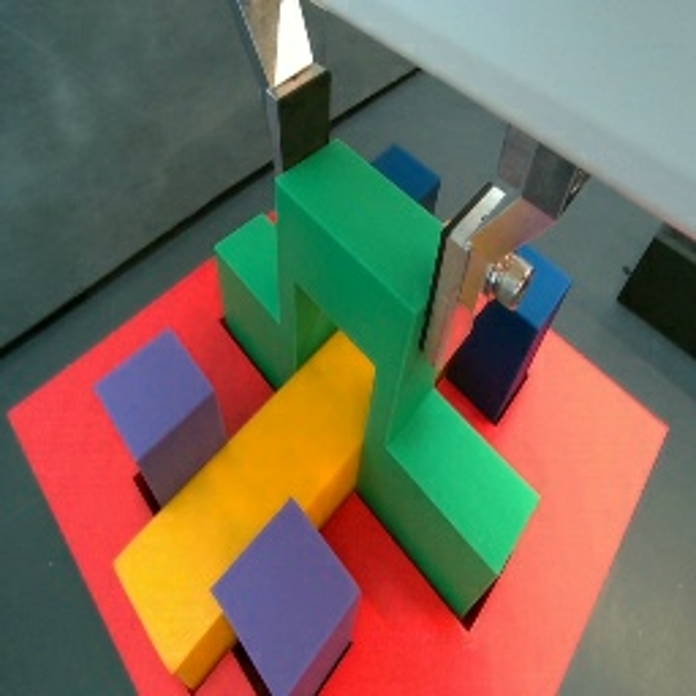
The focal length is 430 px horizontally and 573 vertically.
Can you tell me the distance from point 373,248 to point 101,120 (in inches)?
10.60

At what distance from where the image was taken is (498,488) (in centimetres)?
15.8

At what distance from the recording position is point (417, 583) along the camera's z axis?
6.80 inches

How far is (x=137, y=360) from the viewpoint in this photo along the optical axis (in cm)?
15.2

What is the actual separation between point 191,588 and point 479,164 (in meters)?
0.370

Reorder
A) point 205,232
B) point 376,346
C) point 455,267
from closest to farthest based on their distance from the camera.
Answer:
1. point 455,267
2. point 376,346
3. point 205,232

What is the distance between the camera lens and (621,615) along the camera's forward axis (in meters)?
0.220

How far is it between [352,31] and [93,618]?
419 mm

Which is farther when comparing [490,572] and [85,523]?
[85,523]

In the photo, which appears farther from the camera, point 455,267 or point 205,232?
point 205,232

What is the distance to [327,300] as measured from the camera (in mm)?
150

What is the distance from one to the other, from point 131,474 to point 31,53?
0.777 ft

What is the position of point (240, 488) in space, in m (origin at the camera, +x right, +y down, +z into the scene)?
(-0.037, 0.039, 0.160)

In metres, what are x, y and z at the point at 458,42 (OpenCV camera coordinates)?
(0.019, -0.038, 0.068)

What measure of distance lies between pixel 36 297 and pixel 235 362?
0.168 metres

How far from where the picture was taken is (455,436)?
0.549ft

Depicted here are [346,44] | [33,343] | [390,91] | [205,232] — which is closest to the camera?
[33,343]

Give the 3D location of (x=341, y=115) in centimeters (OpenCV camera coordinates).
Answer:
(0.1, -18.0, 43.2)

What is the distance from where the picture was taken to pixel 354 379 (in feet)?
0.603

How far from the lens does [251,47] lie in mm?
129

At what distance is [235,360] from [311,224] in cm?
9.9

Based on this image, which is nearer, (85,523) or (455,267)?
(455,267)

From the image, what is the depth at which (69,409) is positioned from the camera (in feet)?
0.662
